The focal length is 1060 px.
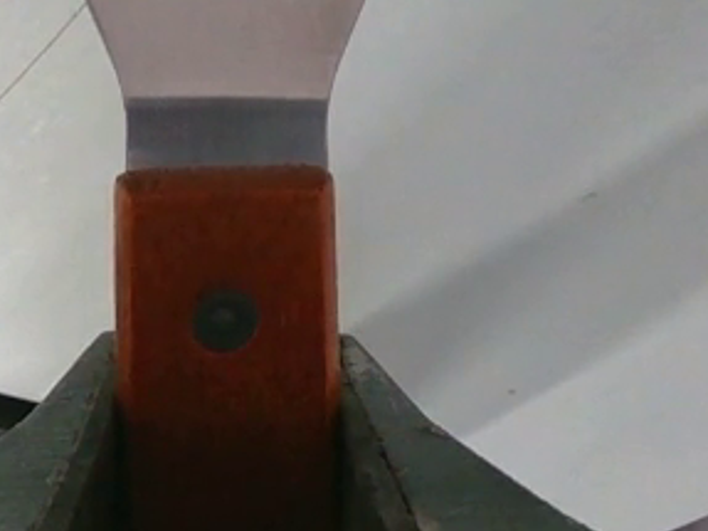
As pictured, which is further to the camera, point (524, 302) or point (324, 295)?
point (524, 302)

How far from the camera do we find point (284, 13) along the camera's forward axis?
112 mm

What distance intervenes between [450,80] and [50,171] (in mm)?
98

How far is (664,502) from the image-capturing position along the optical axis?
0.523 m

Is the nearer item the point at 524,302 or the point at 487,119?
the point at 487,119

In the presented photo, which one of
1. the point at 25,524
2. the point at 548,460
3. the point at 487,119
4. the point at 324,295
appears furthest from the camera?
the point at 548,460

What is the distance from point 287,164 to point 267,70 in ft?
0.035

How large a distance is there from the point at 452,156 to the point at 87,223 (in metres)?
0.096

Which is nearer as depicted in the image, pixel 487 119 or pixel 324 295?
pixel 324 295

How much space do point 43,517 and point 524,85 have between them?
0.647ft

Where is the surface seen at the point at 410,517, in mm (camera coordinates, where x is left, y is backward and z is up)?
(-4, -85, -20)

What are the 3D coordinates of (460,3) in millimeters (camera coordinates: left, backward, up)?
(-22, -231, 57)

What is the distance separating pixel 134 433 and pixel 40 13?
0.431 feet

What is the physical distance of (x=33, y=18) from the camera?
0.212m

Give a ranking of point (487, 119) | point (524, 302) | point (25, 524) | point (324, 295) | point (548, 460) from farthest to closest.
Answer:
1. point (548, 460)
2. point (524, 302)
3. point (487, 119)
4. point (324, 295)
5. point (25, 524)

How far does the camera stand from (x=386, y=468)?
0.097 meters

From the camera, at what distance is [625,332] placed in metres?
0.372

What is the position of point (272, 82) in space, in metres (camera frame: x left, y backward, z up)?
(0.009, -0.118, 0.020)

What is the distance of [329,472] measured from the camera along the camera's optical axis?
0.110m

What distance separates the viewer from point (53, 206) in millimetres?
263

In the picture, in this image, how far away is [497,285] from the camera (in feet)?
1.089

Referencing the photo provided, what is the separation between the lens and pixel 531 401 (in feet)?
1.334

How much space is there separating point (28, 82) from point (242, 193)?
0.133 m
